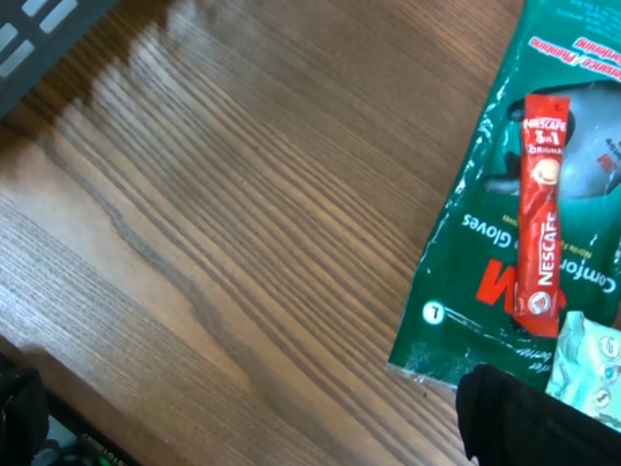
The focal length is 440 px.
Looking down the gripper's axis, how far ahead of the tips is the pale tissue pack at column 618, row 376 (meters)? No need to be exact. 0.13 m
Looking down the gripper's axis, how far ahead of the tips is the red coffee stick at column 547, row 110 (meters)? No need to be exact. 0.22 m
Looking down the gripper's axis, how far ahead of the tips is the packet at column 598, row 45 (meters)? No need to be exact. 0.24 m
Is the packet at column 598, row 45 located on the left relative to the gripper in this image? no
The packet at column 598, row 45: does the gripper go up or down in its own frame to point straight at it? up
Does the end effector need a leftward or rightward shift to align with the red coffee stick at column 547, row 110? right
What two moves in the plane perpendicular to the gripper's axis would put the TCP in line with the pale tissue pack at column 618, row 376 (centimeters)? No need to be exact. right: 22 cm, down: 12 cm
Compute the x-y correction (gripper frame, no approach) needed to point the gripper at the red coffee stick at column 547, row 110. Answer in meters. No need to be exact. right: 0.19 m, up: 0.02 m
